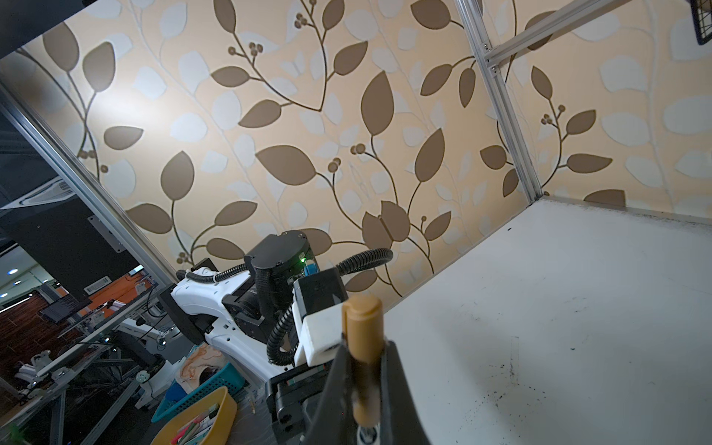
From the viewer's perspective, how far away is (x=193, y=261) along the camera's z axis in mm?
669

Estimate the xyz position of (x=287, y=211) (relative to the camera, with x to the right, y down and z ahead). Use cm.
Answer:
(-21.5, -1.3, 69.0)

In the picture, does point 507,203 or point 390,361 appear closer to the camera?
point 390,361

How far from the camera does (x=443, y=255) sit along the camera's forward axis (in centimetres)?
81.9

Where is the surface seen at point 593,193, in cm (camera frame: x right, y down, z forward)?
(59.4, -5.7, 64.8)

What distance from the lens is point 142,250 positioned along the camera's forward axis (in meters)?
0.612

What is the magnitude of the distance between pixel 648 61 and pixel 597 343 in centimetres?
45.8

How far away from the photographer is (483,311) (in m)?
0.549

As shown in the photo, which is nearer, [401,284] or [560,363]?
[560,363]

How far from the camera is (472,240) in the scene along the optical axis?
833mm

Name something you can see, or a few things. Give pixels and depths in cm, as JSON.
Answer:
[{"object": "brown pen cap", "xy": [362, 327], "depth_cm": 8.0}]

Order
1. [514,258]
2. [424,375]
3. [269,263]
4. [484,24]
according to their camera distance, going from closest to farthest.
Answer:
[269,263] → [424,375] → [514,258] → [484,24]

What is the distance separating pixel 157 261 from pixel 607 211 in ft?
3.625

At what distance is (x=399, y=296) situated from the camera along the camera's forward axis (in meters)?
0.814

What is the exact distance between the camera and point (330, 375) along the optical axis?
75 mm

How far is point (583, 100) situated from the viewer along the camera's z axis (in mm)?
554

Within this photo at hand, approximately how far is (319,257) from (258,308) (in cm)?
43.7

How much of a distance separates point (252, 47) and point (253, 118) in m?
0.153
